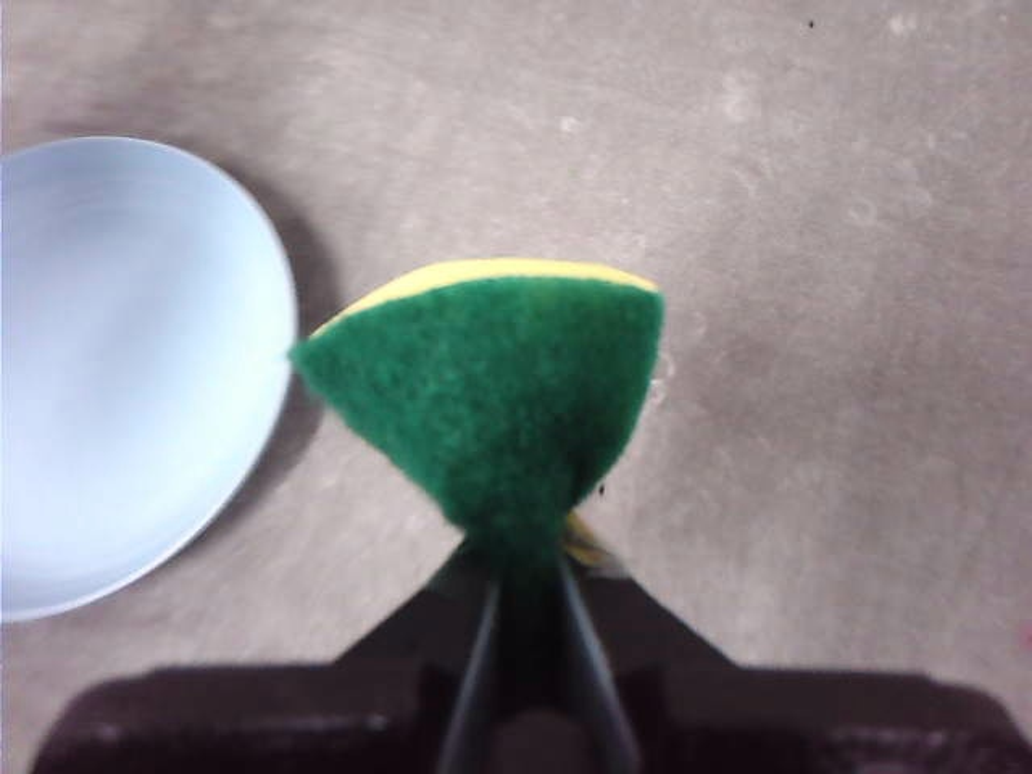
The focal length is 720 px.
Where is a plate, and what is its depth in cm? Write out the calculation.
Location: (152, 307)
Edges: (148, 142), (148, 570)
Apparent size = 570 - 142 = 428 px
Physical size ≈ 18.2 cm
Depth = focal length × physical size / apparent size = 720 × 18.2 / 428 = 30.6 cm
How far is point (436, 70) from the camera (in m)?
0.348
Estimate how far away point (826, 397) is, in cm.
28.6
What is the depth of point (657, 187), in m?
0.320
